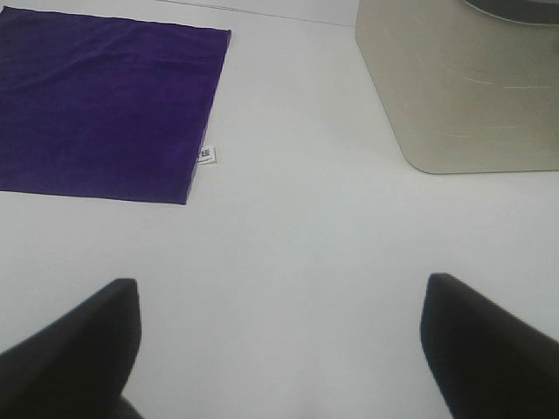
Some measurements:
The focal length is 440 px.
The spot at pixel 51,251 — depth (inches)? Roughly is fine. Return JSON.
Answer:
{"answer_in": 15}
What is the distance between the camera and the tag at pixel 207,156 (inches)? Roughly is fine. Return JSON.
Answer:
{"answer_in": 19}
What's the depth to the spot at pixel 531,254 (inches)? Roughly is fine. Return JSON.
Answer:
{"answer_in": 17}
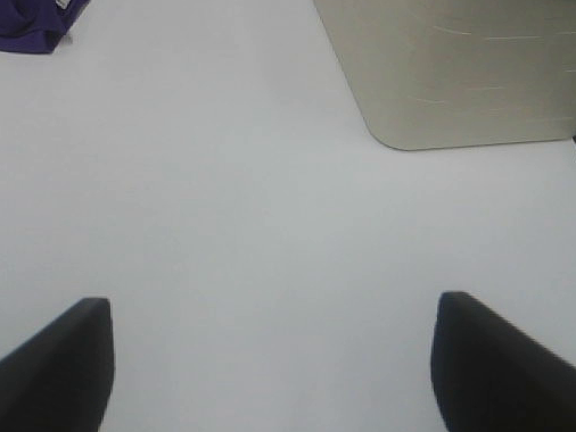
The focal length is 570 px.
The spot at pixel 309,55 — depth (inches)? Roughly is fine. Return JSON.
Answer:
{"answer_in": 22}
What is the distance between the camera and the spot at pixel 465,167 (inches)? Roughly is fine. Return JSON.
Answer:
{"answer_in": 19}
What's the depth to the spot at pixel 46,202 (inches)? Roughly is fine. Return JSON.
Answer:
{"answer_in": 16}
